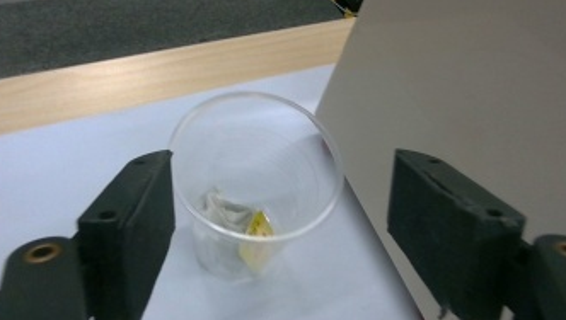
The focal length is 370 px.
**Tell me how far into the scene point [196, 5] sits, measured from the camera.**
Close to 53 inches.

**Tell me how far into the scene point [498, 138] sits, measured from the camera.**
Close to 6 inches.

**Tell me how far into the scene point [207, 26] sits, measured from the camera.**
Close to 51 inches.

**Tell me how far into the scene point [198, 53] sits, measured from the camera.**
Close to 13 inches.

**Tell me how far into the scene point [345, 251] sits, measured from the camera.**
Close to 9 inches.

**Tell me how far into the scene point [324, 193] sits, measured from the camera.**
Close to 6 inches.

